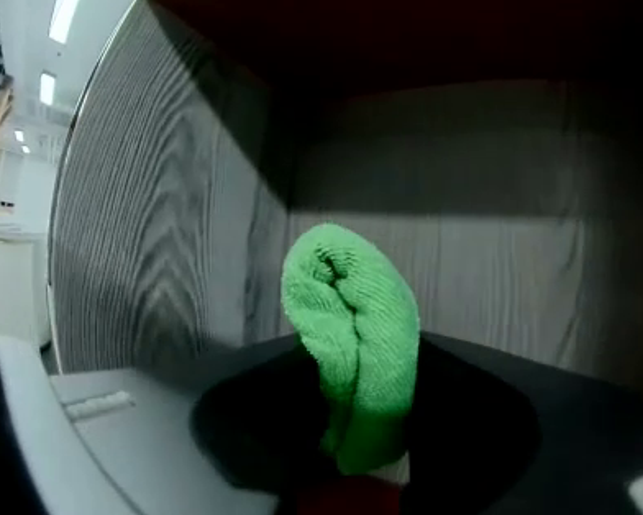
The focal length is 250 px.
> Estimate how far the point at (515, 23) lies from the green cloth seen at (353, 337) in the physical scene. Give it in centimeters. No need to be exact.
It comes to 14 cm.
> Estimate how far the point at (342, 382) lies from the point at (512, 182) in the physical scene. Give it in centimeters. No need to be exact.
It comes to 12 cm.
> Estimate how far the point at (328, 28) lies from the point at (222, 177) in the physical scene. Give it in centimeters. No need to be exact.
It comes to 10 cm.
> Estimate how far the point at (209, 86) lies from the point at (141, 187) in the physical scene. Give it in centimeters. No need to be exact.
It comes to 6 cm.
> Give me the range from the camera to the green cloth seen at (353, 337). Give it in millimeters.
Somewhere near 78 mm.
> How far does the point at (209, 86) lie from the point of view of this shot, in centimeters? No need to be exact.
About 11 cm.
